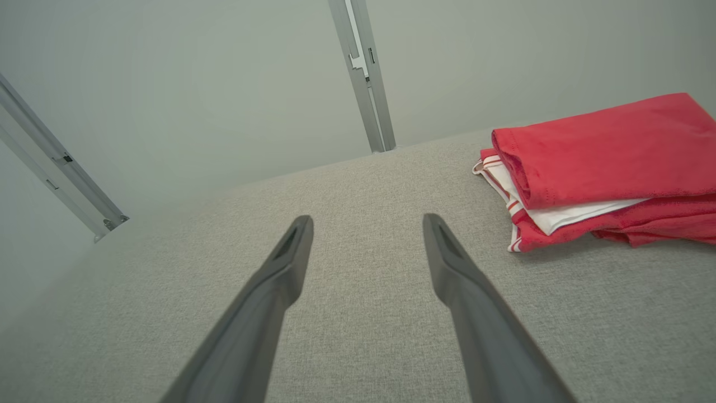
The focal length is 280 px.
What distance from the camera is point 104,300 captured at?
1.177ft

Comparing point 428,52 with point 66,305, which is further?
point 428,52

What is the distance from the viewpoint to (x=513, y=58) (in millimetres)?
641

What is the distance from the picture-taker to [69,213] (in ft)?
2.732

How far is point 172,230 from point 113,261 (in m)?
0.103

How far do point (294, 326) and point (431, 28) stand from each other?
66.7 cm

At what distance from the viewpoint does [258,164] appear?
33.88 inches

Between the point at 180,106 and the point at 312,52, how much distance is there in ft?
1.370

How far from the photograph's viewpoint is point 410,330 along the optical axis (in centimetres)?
21.5

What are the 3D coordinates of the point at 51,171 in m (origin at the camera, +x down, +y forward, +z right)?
(-0.083, 0.813, -0.942)

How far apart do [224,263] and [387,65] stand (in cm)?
58.0

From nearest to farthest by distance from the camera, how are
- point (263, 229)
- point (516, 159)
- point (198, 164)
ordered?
point (516, 159)
point (263, 229)
point (198, 164)

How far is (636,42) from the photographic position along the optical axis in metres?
0.589

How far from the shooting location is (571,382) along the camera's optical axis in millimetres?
164

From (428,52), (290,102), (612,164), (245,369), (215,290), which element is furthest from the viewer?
(290,102)

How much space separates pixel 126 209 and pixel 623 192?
4.358 feet

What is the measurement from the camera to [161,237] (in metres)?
0.456

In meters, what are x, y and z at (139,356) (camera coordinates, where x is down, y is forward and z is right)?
(0.160, 0.270, -0.219)

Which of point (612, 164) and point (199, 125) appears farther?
point (199, 125)

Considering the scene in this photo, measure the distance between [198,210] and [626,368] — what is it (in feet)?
1.907

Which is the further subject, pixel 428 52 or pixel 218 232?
pixel 428 52

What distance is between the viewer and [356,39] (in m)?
0.652

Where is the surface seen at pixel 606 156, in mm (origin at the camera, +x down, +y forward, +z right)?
(-36, 230, 213)
